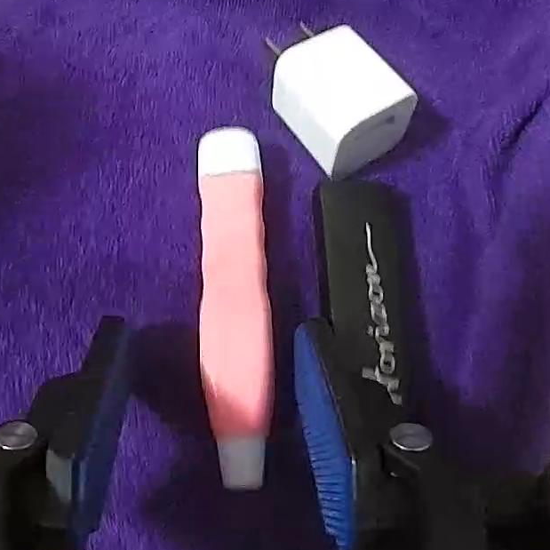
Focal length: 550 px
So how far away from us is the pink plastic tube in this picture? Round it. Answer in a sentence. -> I'd say 5 in.
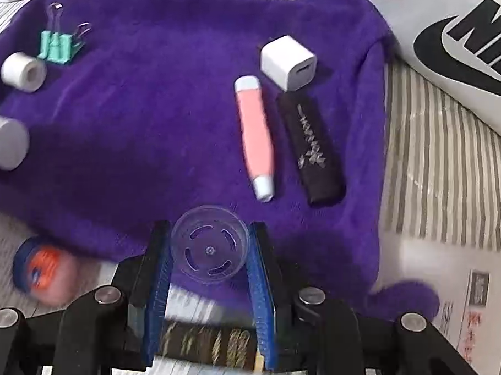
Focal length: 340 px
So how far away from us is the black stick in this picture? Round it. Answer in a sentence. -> I'd say 8 in.
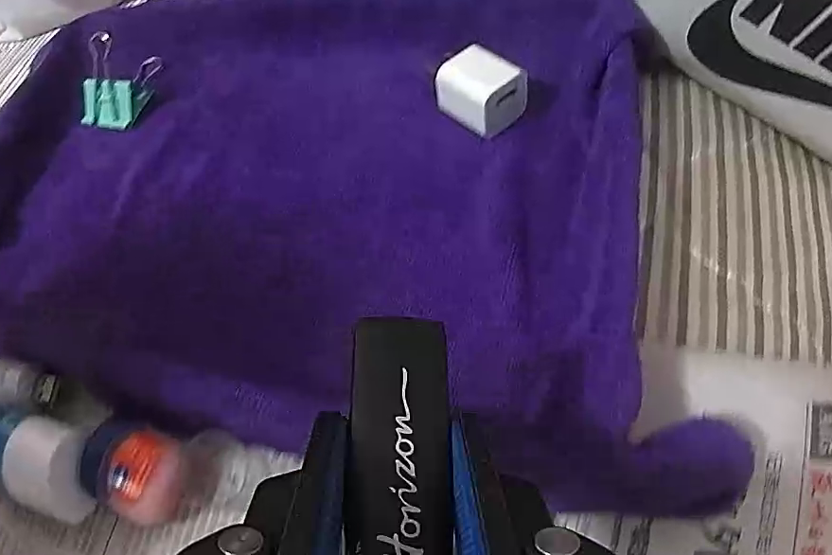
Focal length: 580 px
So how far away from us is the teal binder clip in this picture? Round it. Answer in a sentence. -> I'd say 11 in.
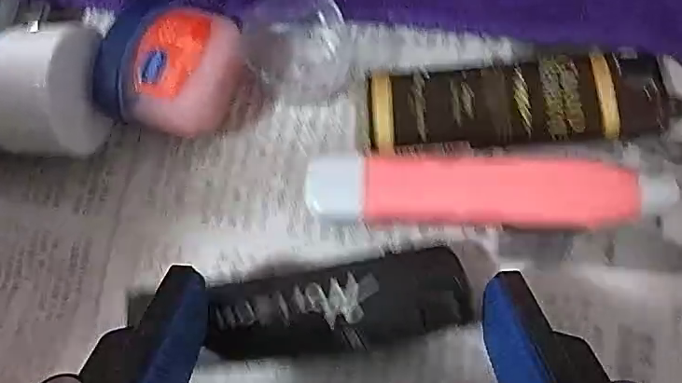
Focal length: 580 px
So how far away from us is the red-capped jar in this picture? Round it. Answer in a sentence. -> I'd say 5 in.
